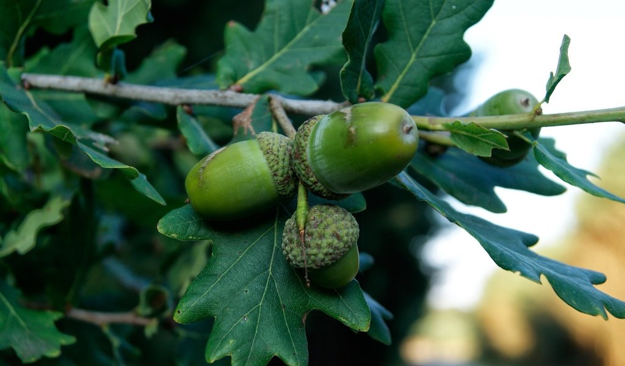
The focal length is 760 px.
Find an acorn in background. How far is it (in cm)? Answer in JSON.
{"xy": [503, 108], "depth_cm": 19.9}
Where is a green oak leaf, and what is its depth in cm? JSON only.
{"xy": [481, 177], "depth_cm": 23.0}
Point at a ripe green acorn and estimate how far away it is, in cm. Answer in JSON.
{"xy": [353, 148], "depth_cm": 16.7}
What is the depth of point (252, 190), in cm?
18.0
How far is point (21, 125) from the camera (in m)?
0.24
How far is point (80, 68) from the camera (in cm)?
27.8
